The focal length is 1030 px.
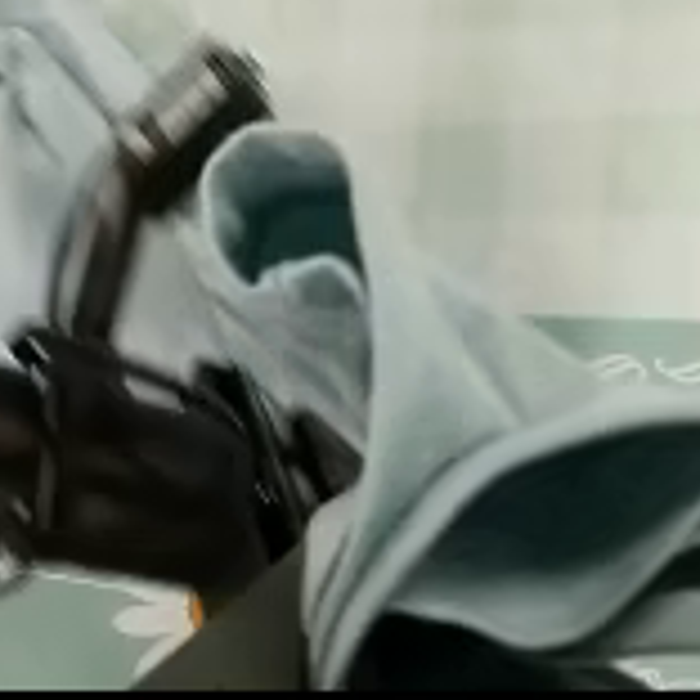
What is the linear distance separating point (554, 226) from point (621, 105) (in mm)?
54

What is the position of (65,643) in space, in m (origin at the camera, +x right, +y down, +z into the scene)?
(-0.139, 0.144, 0.498)

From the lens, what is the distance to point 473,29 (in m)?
0.438

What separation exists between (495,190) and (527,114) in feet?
0.109

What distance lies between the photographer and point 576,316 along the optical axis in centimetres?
41.6

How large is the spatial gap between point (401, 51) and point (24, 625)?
13.01 inches

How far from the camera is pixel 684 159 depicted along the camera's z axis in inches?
15.92

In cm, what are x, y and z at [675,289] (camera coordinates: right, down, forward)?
(12.6, -2.3, 40.2)

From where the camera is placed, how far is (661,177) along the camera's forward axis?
40.7 cm

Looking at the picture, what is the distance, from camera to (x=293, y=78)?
1.536ft

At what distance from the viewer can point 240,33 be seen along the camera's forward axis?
479 millimetres

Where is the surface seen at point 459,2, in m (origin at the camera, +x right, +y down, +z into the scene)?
(0.046, -0.147, 0.440)

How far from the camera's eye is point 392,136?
17.72 inches

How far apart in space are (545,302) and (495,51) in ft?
0.354

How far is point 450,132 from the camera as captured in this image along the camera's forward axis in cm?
44.0

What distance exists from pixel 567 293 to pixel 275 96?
0.531ft

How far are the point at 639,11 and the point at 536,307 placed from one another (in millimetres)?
123

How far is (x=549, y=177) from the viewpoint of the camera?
42.4cm
